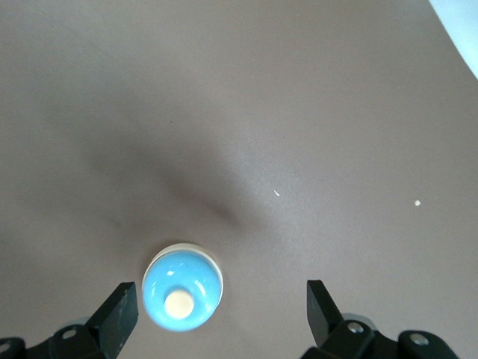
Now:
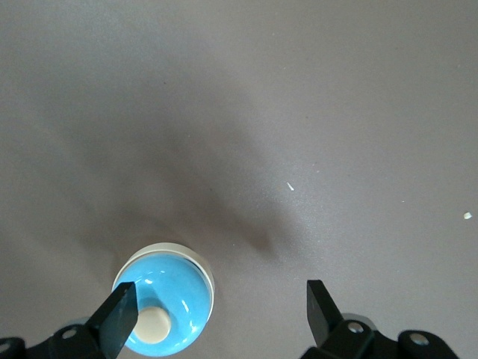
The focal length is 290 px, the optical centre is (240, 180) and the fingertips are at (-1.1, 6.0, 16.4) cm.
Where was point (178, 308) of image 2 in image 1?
[198, 291]
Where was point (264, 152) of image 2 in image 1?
[252, 167]
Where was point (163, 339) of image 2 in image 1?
[189, 315]
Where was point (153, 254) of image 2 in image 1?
[172, 252]
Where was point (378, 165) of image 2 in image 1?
[344, 170]
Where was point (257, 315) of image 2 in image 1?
[259, 296]
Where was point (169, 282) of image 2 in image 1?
[188, 272]
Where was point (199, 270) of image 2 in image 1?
[209, 261]
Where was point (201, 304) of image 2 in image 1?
[214, 287]
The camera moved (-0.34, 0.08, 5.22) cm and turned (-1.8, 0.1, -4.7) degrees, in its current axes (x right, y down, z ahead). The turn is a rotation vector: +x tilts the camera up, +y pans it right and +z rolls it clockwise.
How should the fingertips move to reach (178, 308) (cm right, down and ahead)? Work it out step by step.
Same point in image 1: (198, 291)
Lens distortion: small
Without the rotation = (198, 291) rotated by (1.8, -0.1, 4.7) degrees = (189, 277)
Shift in y = 277 - 308 = -31 px
Pixels from centre = 277 - 180 = 97 px
Depth = (focal length × move down - pixels from centre × move ahead) / shift = (290 × 0.08 - 97 × 5.22) / (-31) = (23.2 - 506.34) / (-31) = -483.14 / (-31) = 15.6 cm
Right of the camera = (x - centre x) × depth / focal length = (178 - 240) × 15.6 / 290 = -3.3 cm
Down from the camera = (y - centre y) × depth / focal length = (308 - 180) × 15.6 / 290 = 6.9 cm
From the fingertips = (right, down, depth) - fingertips = (-3.3, 6.9, 15.6) - (-1.1, 6.0, 16.4) = (-2.2, 0.9, -0.8) cm
Would closing now pinch that exact spot? maybe
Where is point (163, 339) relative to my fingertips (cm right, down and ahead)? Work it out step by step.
Same point in image 1: (189, 315)
Lens distortion: small
Without the rotation = (189, 315) rotated by (1.8, -0.1, 4.7) degrees = (179, 300)
Shift in y = 300 - 339 = -39 px
Pixels from centre = 300 - 180 = 120 px
Depth = (focal length × move down - pixels from centre × move ahead) / shift = (290 × 0.08 - 120 × 5.22) / (-39) = (23.2 - 626.4) / (-39) = -603.2 / (-39) = 15.5 cm
Right of the camera = (x - centre x) × depth / focal length = (163 - 240) × 15.5 / 290 = -4.1 cm
Down from the camera = (y - centre y) × depth / focal length = (339 - 180) × 15.5 / 290 = 8.5 cm
From the fingertips = (right, down, depth) - fingertips = (-4.1, 8.5, 15.5) - (-1.1, 6.0, 16.4) = (-3.0, 2.5, -0.9) cm
Would closing now pinch that exact spot? no
